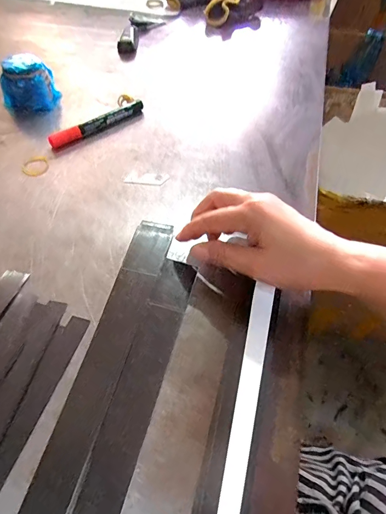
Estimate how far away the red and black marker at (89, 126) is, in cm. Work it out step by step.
Opposite edges: (49, 143), (143, 107)
True span across the view ≈ 12.8 cm
Span in the image = √((143 - 49)² + (143 - 107)²) = 101 px
Focal length ≈ 370 px
Distance from the camera = focal length · true span / span in the image = 370 · 12.8 / 101 = 46.9 cm
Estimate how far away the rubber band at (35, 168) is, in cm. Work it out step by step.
Opposite edges: (22, 167), (49, 167)
True span across the view ≈ 3.0 cm
Span in the image = 49 - 22 = 27 px
Distance from the camera = focal length · true span / span in the image = 370 · 3.0 / 27 = 41.1 cm
